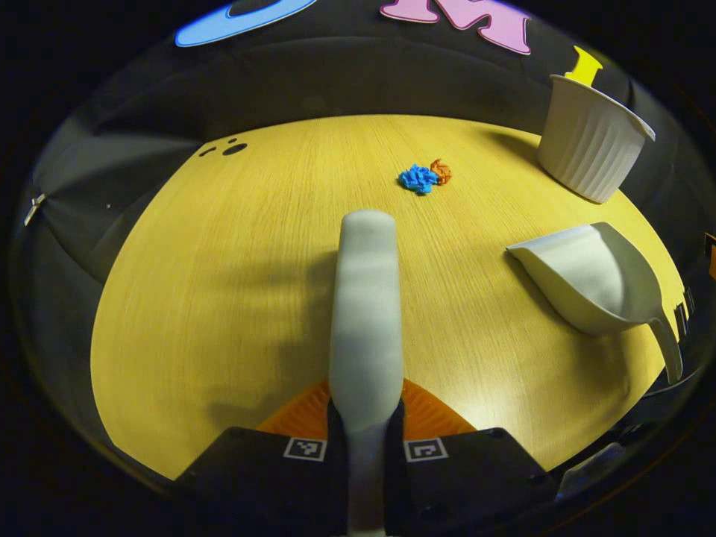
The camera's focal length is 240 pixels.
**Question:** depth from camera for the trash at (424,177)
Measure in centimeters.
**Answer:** 26.0 centimeters

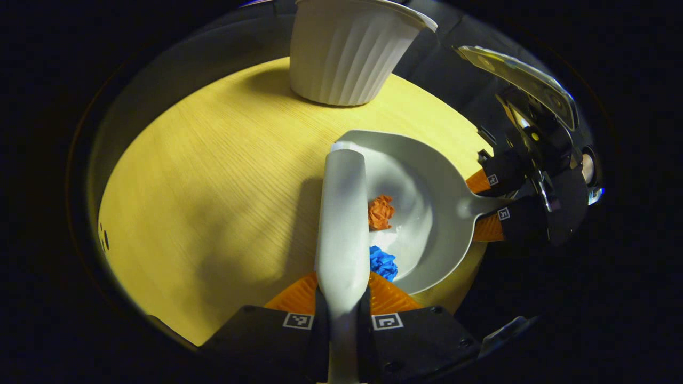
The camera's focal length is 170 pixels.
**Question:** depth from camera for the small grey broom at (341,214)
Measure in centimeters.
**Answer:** 12.2 centimeters

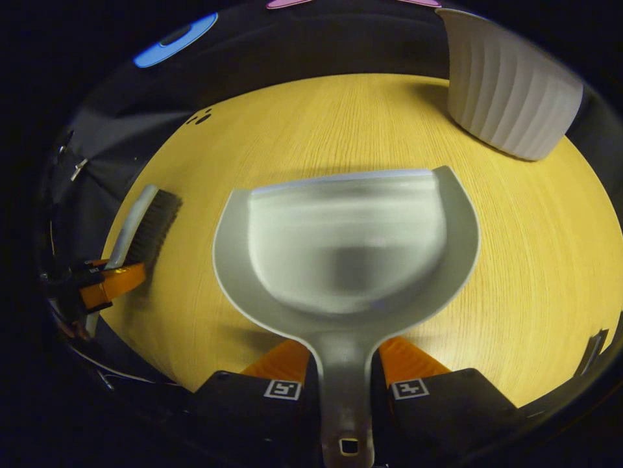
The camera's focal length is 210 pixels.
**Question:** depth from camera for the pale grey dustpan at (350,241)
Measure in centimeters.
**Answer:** 15.9 centimeters

